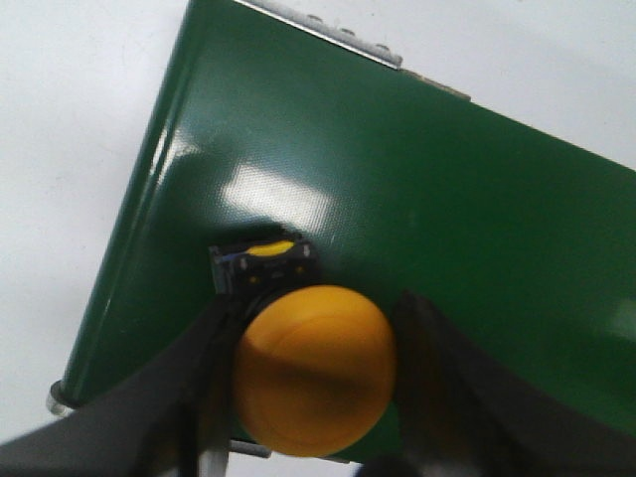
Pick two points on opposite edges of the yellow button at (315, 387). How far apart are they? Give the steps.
Actual span ≈ 3.7 cm
Edges: (315, 286), (315, 455)
Span in pixels = 455 - 286 = 169 px
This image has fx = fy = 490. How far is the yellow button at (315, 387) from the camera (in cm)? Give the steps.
Depth = focal length * actual span / span in pixels = 490 * 3.7 / 169 = 10.7 cm
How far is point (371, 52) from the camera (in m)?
0.18
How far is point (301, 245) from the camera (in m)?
0.14
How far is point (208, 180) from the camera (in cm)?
17.5
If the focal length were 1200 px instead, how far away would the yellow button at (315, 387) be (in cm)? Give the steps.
Depth = focal length * actual span / span in pixels = 1200 * 3.7 / 169 = 26.3 cm
